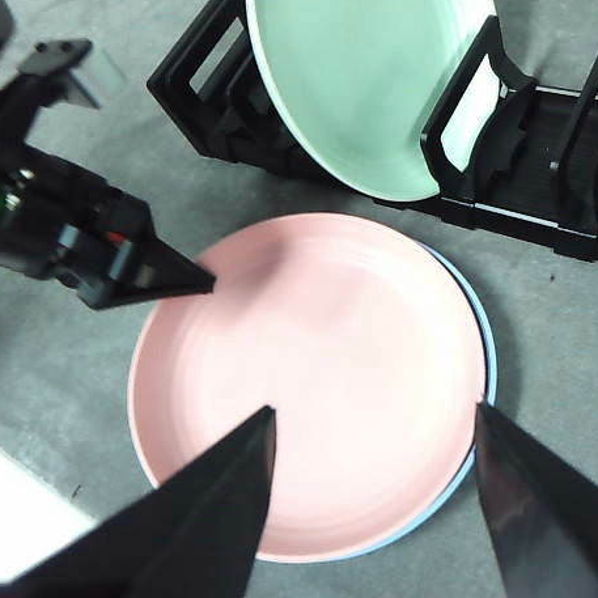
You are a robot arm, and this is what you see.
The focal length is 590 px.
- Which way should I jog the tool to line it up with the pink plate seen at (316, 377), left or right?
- Left.
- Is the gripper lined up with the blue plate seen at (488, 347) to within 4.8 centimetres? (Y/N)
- N.
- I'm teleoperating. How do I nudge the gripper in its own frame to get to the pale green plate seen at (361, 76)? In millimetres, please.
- 6 millimetres to the left, then 58 millimetres up, then 287 millimetres forward.
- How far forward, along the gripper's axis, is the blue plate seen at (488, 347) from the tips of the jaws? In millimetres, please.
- 186 millimetres.
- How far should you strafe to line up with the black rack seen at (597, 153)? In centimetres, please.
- 13.9 centimetres to the right.
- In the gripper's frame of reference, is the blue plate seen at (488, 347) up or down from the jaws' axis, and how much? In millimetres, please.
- 79 millimetres down.
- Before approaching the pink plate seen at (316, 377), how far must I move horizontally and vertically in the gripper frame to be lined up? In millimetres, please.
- 35 millimetres to the left, then 117 millimetres down.
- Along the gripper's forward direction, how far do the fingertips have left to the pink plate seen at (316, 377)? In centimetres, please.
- 21.7 centimetres.
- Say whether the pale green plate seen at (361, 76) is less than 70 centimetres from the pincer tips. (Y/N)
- Y.
